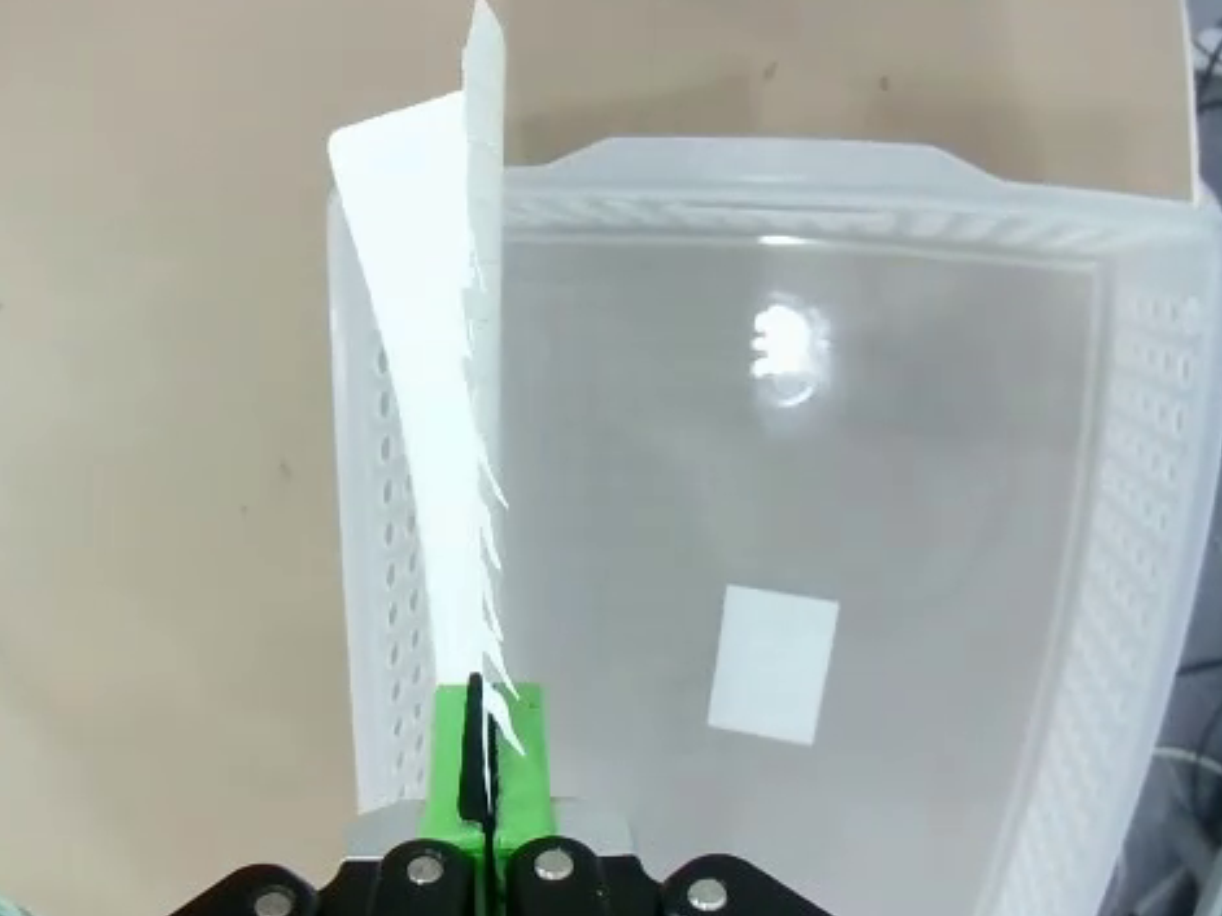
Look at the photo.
the small white label at (777, 634) est. width ... 3.5 centimetres.
point-to-point distance the white perforated basket at (1158, 263)–the small white label at (777, 634) ... 15.8 centimetres.
